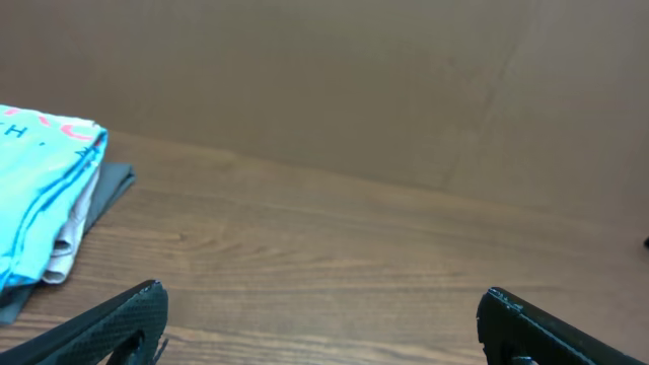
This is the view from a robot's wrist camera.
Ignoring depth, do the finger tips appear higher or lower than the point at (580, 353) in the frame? Higher
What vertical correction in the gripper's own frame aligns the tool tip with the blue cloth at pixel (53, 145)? Down: 3.5 cm
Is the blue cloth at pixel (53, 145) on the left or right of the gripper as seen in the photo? Left
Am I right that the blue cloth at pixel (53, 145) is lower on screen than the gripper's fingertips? No
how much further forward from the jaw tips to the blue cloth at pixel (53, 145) 23.3 cm
